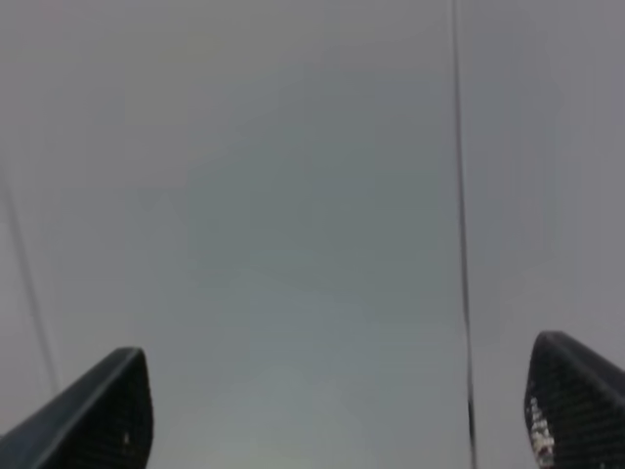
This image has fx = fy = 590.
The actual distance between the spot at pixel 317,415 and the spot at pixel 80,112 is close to 33.8 cm.
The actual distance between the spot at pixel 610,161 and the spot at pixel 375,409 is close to 27.6 cm.
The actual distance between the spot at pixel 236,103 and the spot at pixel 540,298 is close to 27.7 cm.
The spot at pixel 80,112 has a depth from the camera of 51.4 cm.
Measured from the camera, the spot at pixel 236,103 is 46.9 cm away.
